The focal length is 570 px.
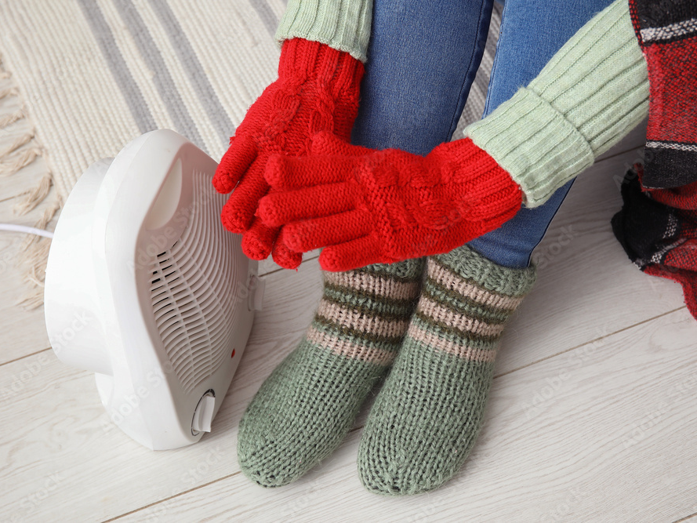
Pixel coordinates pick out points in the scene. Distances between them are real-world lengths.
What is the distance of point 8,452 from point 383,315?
0.50 metres

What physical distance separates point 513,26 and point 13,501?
782 millimetres

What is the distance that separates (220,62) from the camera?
99 centimetres

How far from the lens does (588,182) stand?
891 mm

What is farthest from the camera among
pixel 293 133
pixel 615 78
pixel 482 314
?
pixel 482 314

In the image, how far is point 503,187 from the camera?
471mm

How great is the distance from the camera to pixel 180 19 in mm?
1033

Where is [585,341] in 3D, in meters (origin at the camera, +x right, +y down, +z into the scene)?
(0.32, 0.11, 0.76)

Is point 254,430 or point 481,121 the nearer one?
point 481,121

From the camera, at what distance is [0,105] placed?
97cm

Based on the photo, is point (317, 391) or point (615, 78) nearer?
point (615, 78)

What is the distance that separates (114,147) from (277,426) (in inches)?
21.4

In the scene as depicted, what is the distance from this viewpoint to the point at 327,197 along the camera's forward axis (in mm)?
466

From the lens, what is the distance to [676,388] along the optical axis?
73cm

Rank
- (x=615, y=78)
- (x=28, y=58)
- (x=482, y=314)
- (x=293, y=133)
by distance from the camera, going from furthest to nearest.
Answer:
(x=28, y=58)
(x=482, y=314)
(x=293, y=133)
(x=615, y=78)

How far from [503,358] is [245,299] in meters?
0.35

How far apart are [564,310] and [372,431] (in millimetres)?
326

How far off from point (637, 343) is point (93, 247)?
674 millimetres

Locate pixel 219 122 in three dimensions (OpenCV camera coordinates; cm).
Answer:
(-21, -23, 94)

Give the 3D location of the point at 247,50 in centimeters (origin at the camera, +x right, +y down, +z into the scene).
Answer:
(-18, -37, 100)

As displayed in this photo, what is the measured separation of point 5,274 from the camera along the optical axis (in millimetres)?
832

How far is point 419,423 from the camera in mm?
650
